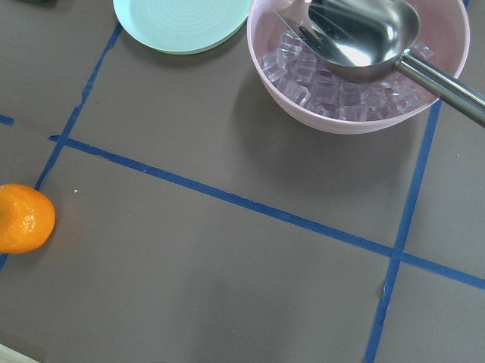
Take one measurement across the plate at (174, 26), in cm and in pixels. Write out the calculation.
Actual size ≈ 14.6 cm
Opposite edges: (123, 27), (239, 27)
Apparent size = 239 − 123 = 116 px
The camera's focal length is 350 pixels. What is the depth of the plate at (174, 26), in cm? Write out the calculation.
Depth = focal length × actual size / apparent size = 350 × 14.6 / 116 = 44.1 cm
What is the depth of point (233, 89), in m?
0.423
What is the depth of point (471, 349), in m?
0.337
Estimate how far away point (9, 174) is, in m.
0.419
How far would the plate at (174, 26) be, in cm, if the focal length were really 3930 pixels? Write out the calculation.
Depth = focal length × actual size / apparent size = 3930 × 14.6 / 116 = 494.6 cm
